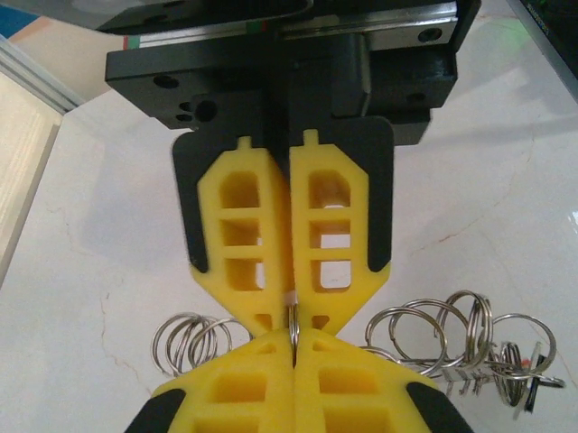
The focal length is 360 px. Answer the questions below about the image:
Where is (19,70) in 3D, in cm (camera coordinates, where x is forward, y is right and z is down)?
(64.7, -49.7, -26.8)

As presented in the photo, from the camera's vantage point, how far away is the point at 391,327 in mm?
234

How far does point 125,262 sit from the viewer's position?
414 mm

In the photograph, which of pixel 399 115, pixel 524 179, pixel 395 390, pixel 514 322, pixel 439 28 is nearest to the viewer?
pixel 395 390

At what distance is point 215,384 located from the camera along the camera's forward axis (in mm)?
67

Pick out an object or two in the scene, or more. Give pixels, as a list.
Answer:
- keyring (293, 317)

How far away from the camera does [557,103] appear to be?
0.277 metres

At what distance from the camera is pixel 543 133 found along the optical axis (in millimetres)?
271

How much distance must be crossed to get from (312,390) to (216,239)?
5.1 centimetres

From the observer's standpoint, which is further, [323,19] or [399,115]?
[399,115]

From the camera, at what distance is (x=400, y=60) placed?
0.108 meters

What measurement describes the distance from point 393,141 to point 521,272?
0.667ft

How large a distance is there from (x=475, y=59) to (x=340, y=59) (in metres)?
0.307

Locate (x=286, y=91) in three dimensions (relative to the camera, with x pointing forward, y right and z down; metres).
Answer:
(0.104, -0.001, -0.036)

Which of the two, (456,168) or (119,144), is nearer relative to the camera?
(456,168)

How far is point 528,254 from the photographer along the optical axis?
23.8 cm

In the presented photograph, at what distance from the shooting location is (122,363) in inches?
13.67

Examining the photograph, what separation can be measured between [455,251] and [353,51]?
8.35 inches
